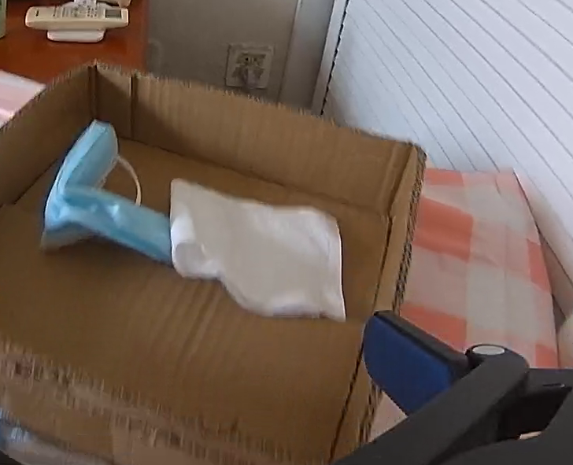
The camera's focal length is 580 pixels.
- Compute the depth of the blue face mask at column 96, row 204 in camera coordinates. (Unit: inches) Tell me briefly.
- Its depth is about 12.1 inches.
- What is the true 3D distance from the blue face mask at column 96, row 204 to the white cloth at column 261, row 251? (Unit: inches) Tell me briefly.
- About 4.1 inches, straight-line.
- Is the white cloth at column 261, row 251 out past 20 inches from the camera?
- No
